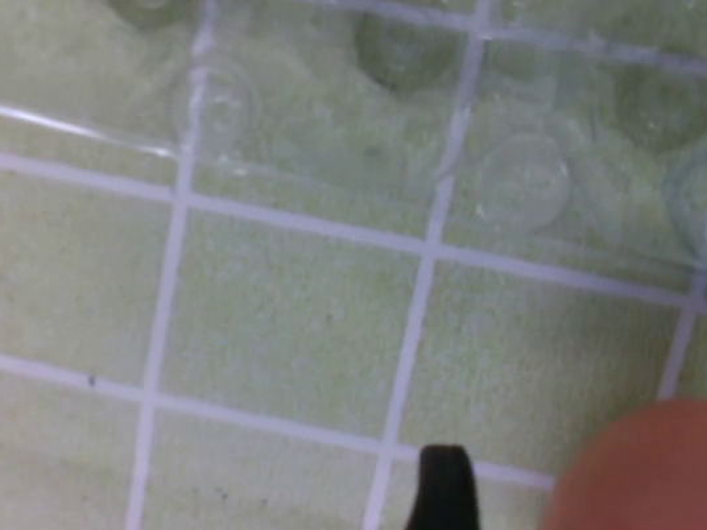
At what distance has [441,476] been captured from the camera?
0.10m

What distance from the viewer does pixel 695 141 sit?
0.14 metres

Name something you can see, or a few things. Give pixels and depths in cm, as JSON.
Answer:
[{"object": "egg", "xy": [665, 499], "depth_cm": 11.9}]

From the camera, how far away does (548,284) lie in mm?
149

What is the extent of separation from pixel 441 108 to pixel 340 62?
0.065 feet

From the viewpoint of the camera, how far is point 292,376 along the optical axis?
0.511 ft

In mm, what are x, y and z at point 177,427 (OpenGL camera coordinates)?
(-35, -33, -159)

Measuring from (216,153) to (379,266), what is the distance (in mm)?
37

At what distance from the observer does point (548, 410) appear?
15.3 centimetres

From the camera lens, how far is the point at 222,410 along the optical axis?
158 millimetres

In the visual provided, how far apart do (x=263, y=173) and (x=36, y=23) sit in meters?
0.05

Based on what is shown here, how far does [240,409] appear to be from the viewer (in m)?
0.16

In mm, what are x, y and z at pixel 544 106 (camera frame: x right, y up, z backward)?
(34, 29, -145)

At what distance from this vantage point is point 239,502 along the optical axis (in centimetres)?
16.1

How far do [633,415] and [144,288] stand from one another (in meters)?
0.09
